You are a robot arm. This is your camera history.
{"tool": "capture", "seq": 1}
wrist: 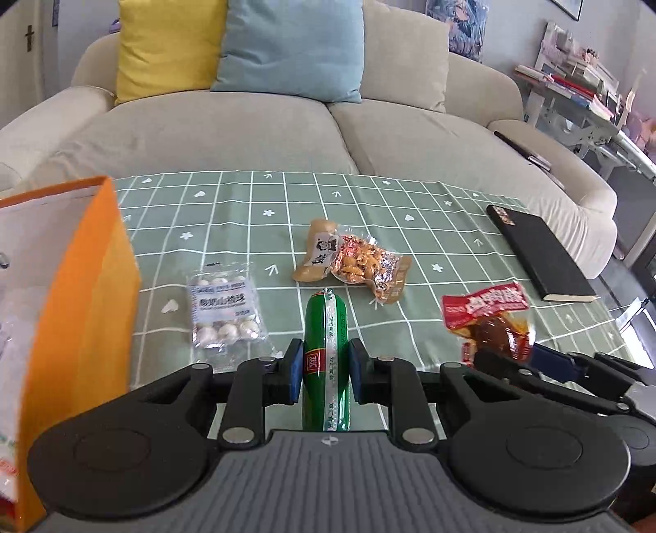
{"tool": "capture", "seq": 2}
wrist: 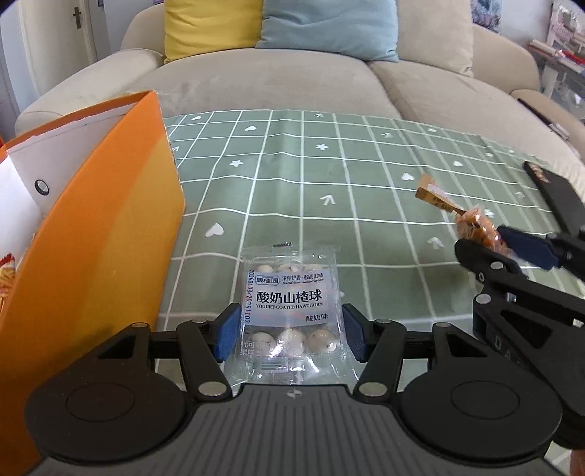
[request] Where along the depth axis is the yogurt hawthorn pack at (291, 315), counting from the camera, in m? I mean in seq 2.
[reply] 0.143 metres.
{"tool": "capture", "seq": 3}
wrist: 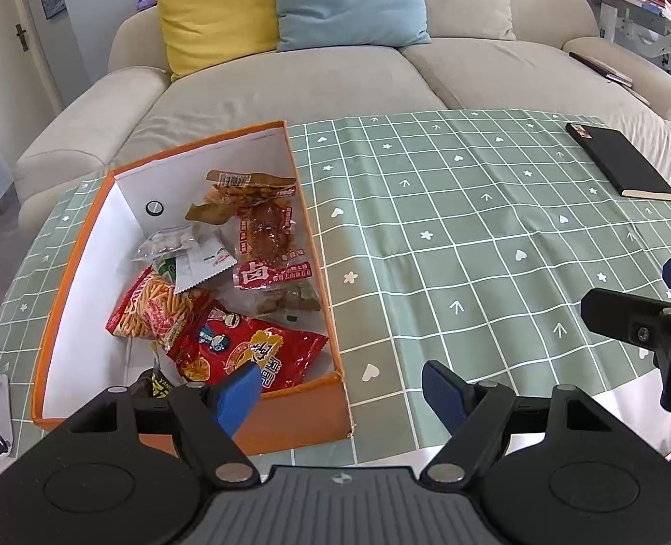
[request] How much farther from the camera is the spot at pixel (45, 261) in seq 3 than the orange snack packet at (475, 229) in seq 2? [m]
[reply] 0.294 metres.
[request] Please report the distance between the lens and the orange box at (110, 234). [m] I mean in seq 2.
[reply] 0.116 metres.
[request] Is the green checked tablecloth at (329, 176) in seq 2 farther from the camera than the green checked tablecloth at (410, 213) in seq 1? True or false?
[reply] False.
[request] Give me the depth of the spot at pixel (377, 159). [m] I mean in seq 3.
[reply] 0.492 metres.
